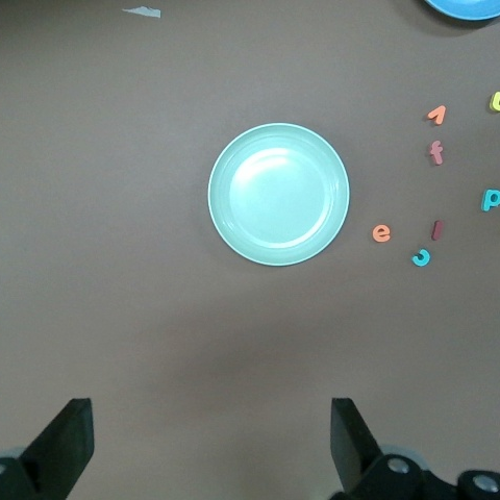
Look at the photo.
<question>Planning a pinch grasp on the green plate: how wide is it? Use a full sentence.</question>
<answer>The green plate is approximately 197 mm in width.</answer>
